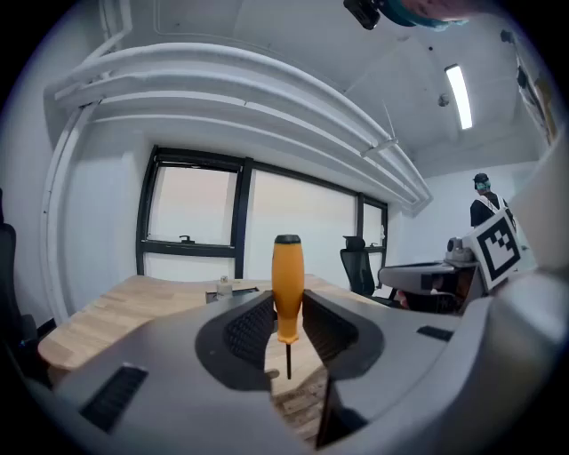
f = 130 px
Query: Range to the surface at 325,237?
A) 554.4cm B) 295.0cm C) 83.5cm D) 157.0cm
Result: D
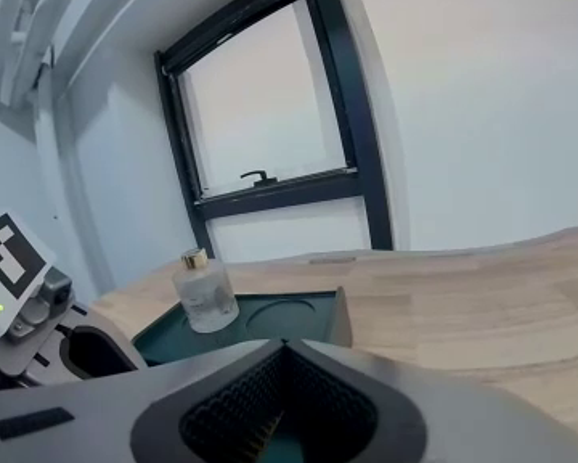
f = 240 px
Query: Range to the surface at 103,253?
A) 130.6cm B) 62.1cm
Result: A
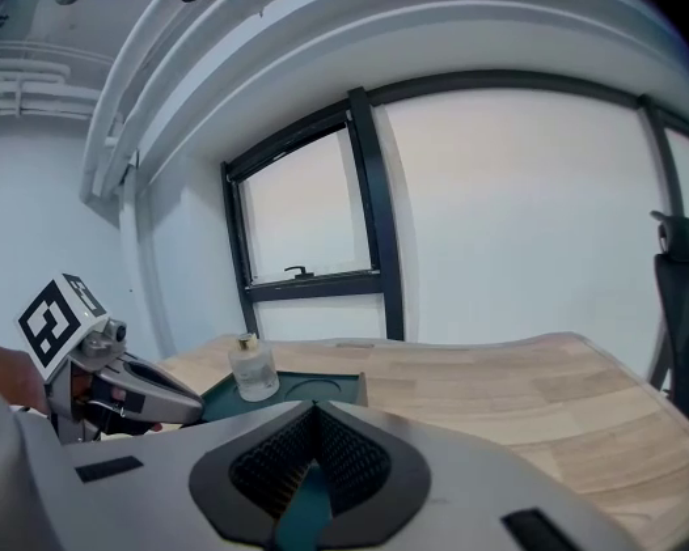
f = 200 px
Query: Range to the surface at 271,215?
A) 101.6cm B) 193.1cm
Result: A
